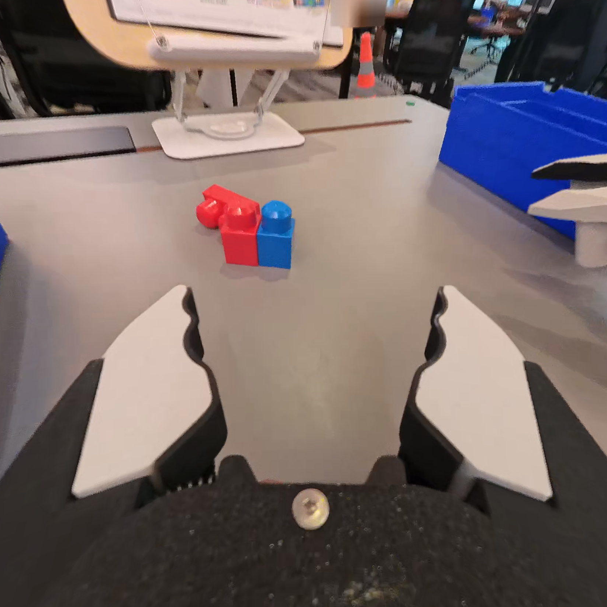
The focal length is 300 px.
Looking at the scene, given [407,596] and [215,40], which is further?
[215,40]

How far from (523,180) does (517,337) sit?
255 millimetres

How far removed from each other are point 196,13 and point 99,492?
0.470 m

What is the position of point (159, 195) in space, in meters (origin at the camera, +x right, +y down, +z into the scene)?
(-0.174, -0.132, 0.371)

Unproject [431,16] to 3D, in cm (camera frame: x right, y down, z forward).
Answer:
(94.6, -211.1, 213.2)

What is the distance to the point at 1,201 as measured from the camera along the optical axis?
1.126 ft

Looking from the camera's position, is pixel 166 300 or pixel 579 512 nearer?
pixel 579 512

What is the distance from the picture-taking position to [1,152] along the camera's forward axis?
0.421 meters

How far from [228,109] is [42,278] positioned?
0.498 metres

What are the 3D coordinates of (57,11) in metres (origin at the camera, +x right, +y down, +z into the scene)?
(-0.875, -1.048, 1.101)

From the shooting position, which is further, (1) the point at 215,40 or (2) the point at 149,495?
(1) the point at 215,40

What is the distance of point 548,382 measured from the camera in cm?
7.4

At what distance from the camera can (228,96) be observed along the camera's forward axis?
82.03 inches

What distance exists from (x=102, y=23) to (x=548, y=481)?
1.595ft

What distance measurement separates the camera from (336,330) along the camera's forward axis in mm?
245

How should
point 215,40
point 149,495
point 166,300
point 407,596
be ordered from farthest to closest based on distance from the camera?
1. point 215,40
2. point 166,300
3. point 149,495
4. point 407,596

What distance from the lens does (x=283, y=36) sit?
38.6 centimetres

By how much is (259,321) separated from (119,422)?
17.9 centimetres

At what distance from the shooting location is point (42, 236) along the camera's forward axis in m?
0.306

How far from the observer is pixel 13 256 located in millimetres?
286

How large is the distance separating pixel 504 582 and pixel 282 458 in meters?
0.154

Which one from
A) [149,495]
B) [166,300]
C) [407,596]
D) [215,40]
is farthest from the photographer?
[215,40]

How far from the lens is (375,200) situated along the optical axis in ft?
1.288
